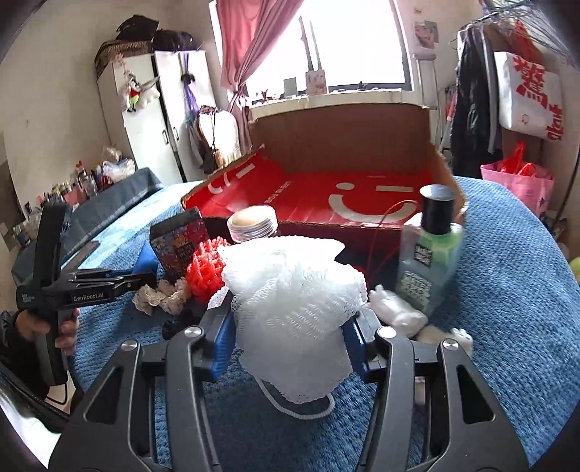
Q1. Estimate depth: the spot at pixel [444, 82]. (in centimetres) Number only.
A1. 105.2

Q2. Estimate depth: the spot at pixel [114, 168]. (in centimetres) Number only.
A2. 106.2

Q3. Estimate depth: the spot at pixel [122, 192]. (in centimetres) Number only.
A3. 112.2

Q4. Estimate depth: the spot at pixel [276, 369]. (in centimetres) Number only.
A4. 9.3

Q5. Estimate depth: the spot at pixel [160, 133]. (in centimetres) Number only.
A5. 145.9

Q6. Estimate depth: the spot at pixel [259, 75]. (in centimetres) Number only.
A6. 175.9

